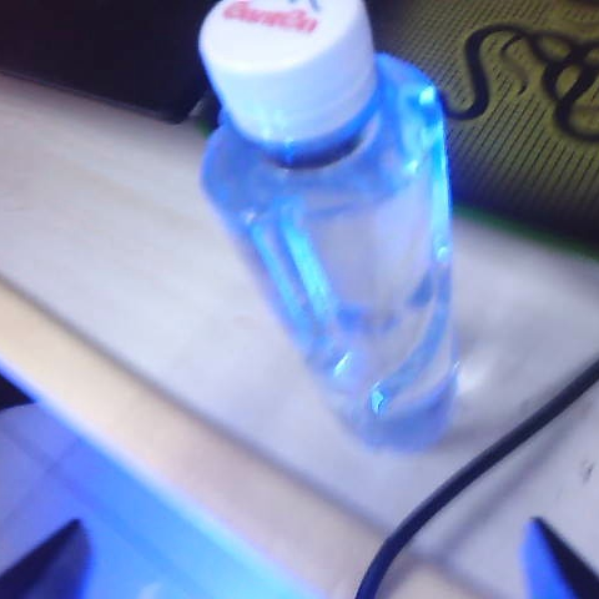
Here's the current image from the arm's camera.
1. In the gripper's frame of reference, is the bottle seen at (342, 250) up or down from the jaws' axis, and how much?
Up by 0.026 meters.
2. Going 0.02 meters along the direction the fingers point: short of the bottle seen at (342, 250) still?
Yes.
